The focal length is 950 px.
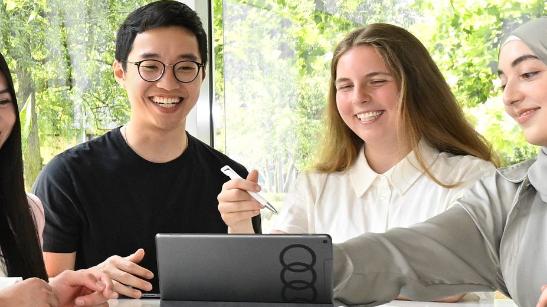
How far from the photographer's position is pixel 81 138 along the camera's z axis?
12.2 ft

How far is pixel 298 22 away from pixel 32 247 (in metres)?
1.71

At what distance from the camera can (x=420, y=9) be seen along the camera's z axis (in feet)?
11.4

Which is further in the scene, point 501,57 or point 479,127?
point 479,127

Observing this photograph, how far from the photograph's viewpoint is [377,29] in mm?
2585

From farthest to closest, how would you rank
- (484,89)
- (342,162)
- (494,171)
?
(484,89), (342,162), (494,171)

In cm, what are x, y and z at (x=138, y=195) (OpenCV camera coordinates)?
(-36, 11, 248)

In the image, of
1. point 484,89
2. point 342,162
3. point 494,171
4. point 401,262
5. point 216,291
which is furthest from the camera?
point 484,89

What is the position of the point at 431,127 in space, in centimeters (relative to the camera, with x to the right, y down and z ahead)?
(41, -7, 250)

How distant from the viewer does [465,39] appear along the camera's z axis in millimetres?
3460

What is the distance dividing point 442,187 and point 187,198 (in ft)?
2.17

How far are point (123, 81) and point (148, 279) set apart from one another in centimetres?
83

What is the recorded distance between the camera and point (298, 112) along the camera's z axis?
3601mm

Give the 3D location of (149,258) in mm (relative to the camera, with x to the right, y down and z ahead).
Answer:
(-329, 280, 2496)

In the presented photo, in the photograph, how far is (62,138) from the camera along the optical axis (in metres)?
3.74

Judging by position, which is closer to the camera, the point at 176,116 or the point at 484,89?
the point at 176,116

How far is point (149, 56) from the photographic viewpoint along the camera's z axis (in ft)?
8.12

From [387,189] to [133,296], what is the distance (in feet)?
3.27

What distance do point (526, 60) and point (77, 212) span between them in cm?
126

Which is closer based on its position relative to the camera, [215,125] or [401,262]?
[401,262]

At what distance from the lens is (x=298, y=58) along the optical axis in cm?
360

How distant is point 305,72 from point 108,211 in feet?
4.43

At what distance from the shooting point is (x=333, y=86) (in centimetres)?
259
